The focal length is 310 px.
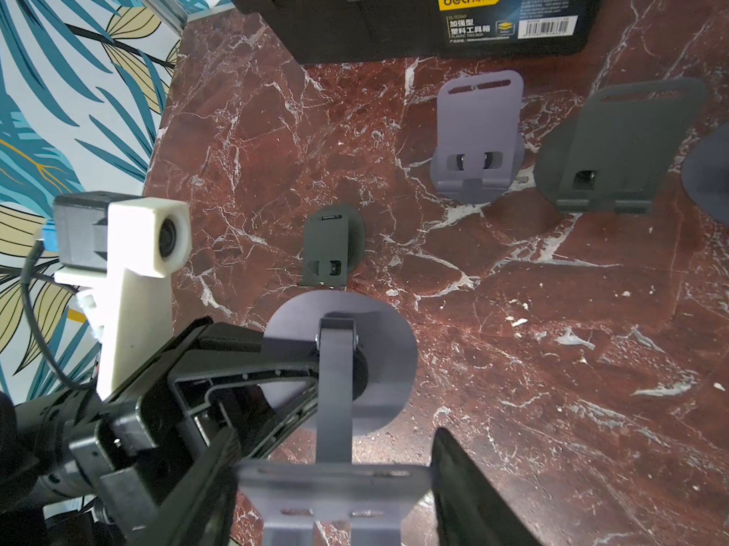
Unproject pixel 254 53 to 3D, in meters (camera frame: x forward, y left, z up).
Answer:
(0.464, 0.174, 0.322)

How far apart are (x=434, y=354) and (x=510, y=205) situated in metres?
0.151

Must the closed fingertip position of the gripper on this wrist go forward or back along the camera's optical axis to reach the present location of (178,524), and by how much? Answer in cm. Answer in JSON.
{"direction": "back", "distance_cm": 3.6}

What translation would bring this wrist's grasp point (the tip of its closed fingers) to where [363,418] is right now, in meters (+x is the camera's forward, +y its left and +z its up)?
(0.078, -0.008, -0.026)

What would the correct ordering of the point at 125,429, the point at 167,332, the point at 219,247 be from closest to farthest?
the point at 125,429, the point at 167,332, the point at 219,247

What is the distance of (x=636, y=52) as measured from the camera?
29.1 cm

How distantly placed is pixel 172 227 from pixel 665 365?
34.8 cm

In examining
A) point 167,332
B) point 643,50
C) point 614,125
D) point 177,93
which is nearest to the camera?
point 167,332

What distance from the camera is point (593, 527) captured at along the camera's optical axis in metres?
0.256

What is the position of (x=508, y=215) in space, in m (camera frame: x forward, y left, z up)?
(0.308, -0.134, 0.051)

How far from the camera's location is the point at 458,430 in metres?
0.296

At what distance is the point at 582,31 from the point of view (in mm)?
277

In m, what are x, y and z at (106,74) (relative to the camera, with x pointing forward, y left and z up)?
(0.498, 0.462, 0.331)

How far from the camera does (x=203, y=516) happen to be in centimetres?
6.9

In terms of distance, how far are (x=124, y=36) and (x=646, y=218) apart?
0.797 m

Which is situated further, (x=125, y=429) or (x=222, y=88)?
(x=222, y=88)

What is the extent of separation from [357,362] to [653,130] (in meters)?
0.237

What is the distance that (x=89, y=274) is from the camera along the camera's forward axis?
0.124 m

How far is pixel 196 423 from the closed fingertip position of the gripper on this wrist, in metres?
0.080

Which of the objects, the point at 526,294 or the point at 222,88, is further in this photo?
the point at 222,88

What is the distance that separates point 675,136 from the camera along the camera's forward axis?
0.219 m

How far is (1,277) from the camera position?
1.371ft

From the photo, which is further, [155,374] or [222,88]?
[222,88]

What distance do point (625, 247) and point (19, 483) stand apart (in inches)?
16.29

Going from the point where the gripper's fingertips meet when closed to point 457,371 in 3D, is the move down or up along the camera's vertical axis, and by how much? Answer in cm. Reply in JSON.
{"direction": "down", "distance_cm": 3.7}

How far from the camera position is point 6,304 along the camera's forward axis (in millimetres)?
429

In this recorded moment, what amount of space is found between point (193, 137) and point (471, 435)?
0.558m
